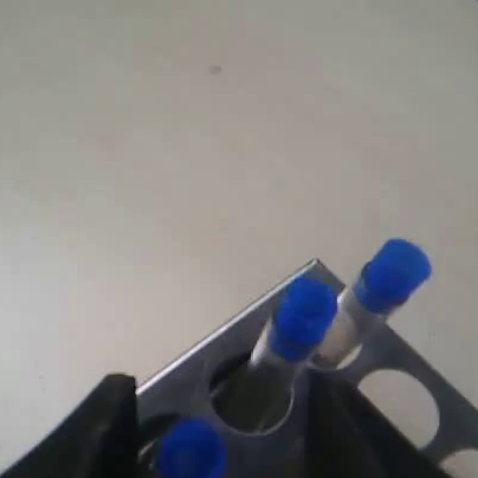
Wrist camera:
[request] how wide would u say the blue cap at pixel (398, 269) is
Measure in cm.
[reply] 1.1 cm
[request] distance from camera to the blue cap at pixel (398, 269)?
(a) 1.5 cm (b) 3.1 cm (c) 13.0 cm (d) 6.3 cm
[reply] (c)
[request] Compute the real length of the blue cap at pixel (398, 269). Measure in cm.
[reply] 1.8 cm
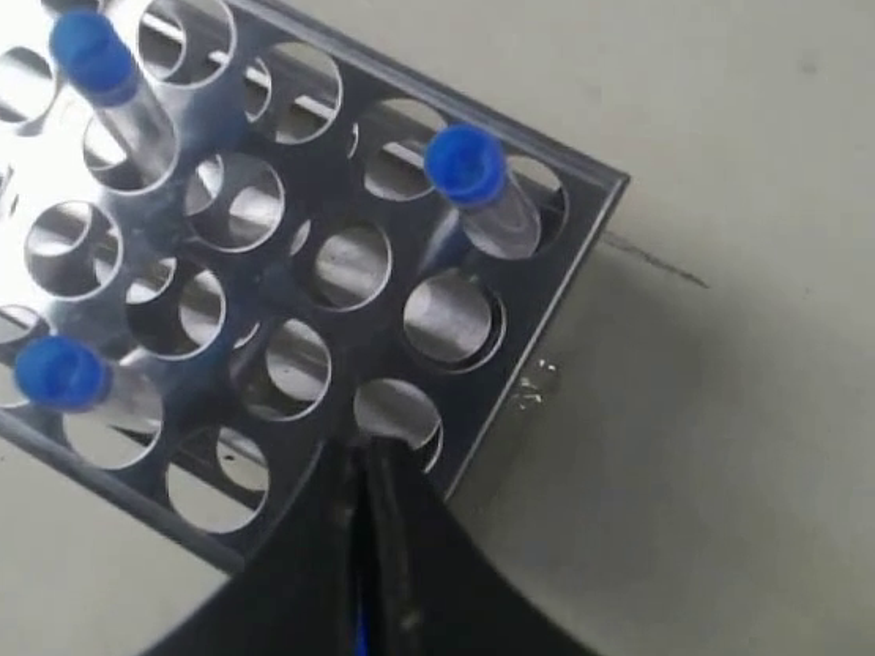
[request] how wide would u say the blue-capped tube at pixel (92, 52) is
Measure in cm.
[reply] 1.1 cm
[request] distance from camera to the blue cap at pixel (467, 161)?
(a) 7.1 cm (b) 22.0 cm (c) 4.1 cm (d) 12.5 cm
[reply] (d)
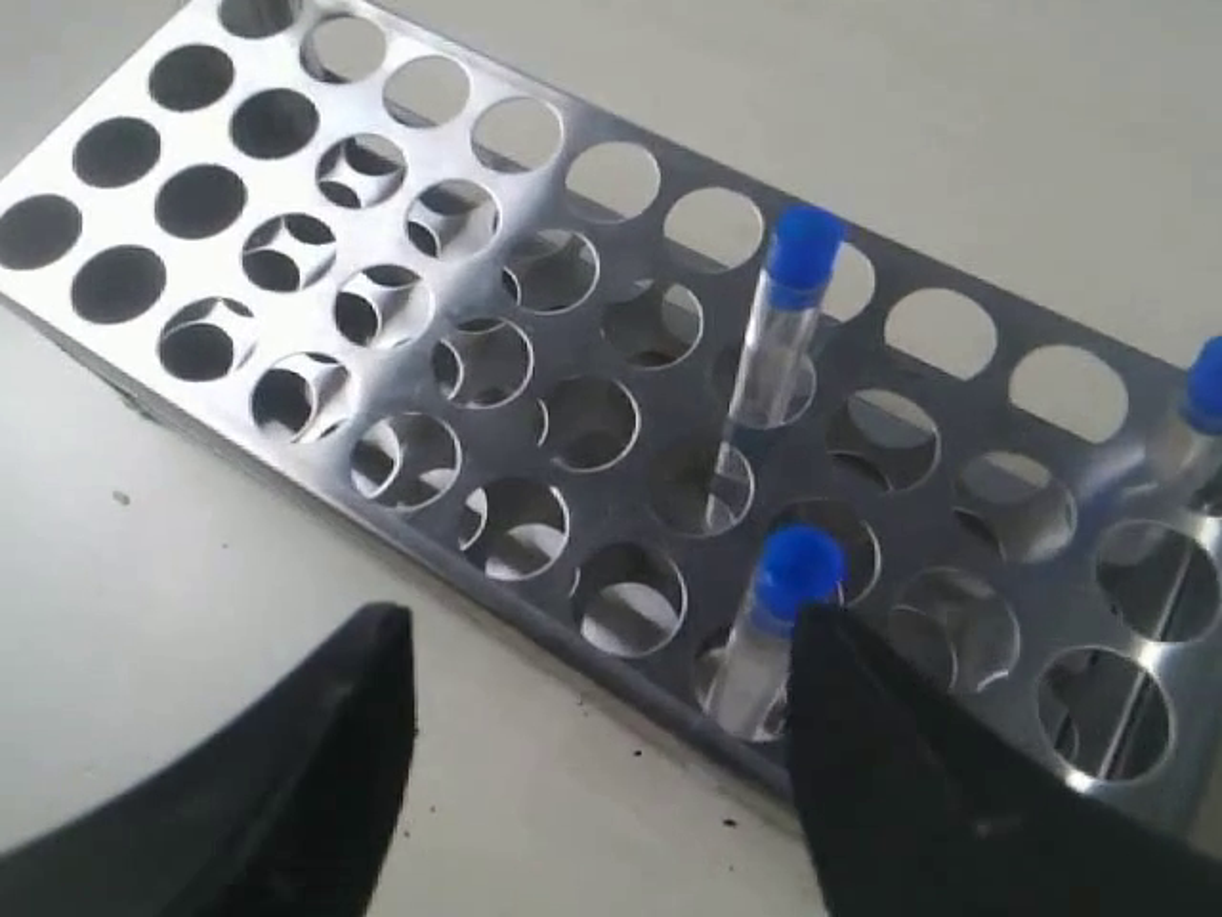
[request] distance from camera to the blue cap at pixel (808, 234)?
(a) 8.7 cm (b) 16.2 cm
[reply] (b)
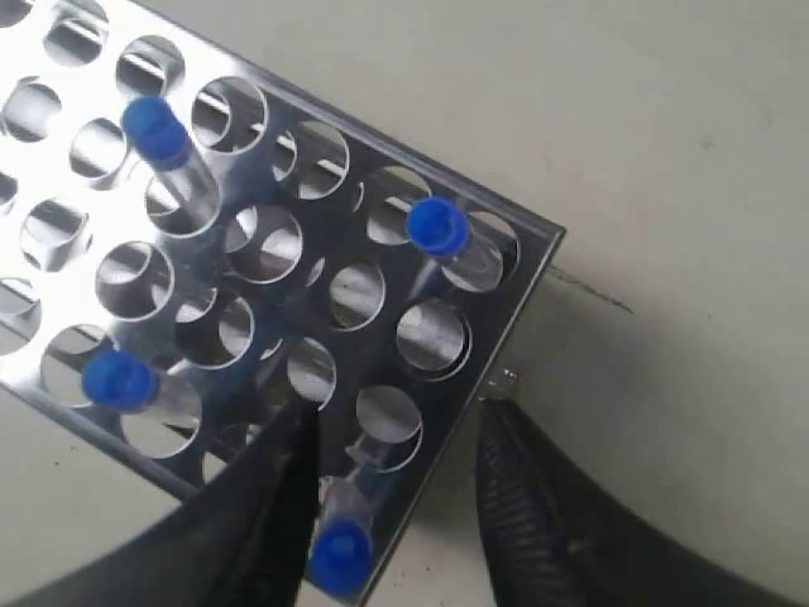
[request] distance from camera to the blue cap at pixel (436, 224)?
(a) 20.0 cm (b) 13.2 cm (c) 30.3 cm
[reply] (b)
